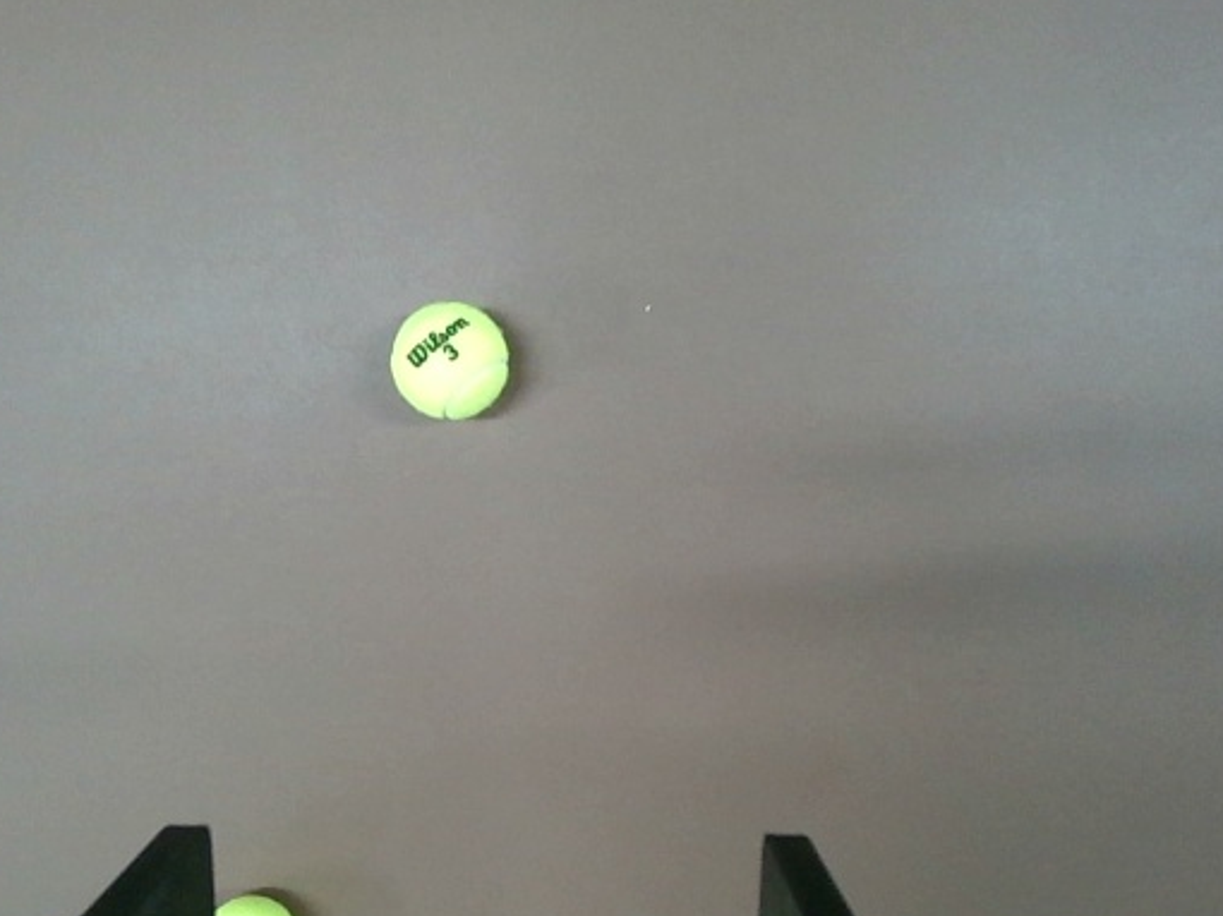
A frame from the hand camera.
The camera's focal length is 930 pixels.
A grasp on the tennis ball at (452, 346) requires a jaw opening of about 0.07 metres.
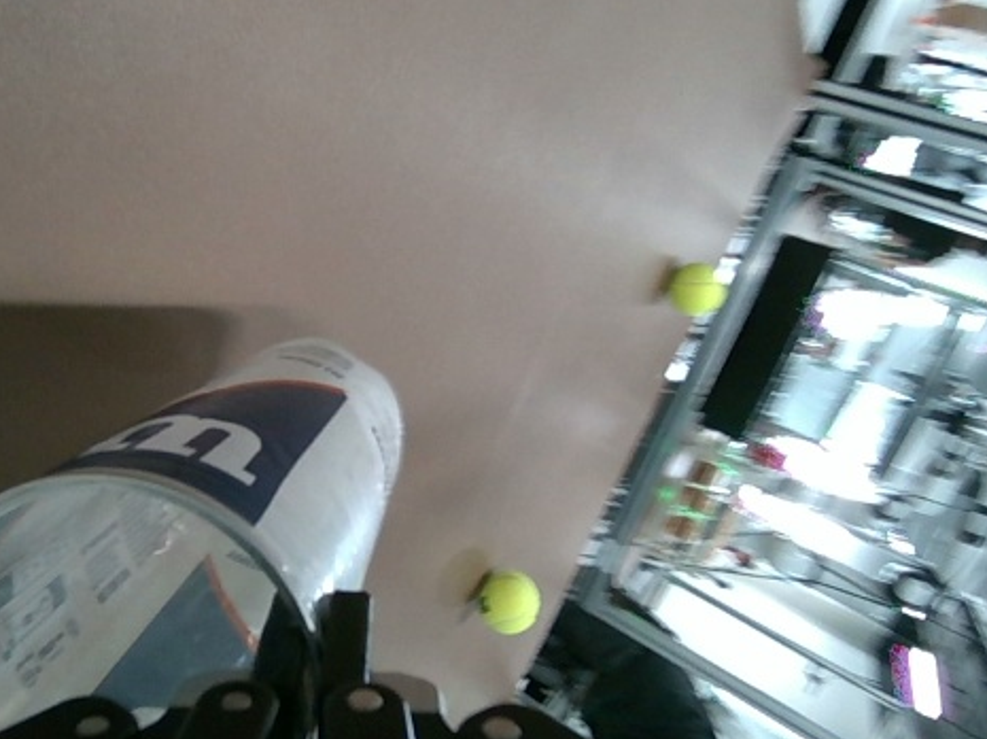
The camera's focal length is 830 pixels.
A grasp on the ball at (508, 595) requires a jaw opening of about 0.07 metres.
